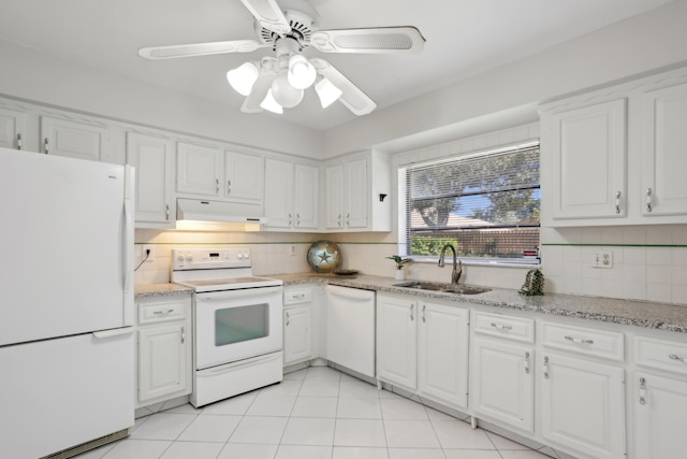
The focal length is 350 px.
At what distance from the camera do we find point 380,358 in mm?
2936

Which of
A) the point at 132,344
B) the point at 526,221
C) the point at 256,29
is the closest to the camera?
the point at 256,29

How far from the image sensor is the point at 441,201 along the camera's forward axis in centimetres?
334

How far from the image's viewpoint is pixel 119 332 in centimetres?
218

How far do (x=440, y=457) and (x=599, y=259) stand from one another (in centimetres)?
160

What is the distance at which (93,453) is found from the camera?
2107mm

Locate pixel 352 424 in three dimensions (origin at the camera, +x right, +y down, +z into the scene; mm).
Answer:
(63, 1338, 2424)

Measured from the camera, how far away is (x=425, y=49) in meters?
2.29

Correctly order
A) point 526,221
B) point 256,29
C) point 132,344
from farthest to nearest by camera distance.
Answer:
point 526,221 → point 132,344 → point 256,29

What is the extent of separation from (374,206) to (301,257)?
3.81ft

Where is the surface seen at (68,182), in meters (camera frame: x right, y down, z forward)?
(-1.58, -0.27, 2.02)

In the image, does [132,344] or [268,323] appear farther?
[268,323]

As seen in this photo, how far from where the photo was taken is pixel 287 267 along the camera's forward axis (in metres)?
3.99

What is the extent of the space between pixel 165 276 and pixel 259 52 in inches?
80.3

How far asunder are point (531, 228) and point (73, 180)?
10.2ft

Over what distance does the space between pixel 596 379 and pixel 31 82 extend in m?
3.79

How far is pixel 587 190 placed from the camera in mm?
2121

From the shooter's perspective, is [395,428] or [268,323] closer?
[395,428]

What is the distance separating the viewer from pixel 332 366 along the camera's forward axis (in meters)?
3.51

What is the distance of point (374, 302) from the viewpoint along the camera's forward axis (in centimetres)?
299

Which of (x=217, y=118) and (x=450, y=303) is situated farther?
(x=217, y=118)

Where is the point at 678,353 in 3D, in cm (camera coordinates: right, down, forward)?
(152, 56, 159)

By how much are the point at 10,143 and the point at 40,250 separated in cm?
90
